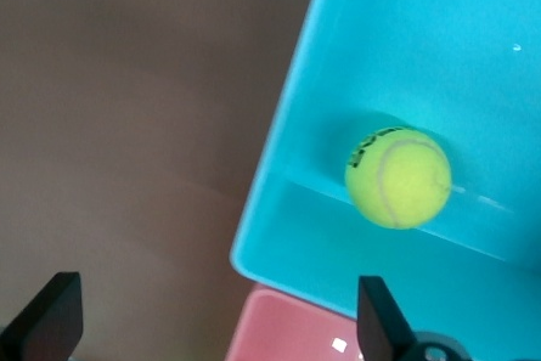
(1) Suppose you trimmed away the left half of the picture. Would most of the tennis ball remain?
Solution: yes
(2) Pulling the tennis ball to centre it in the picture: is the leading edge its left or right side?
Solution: left
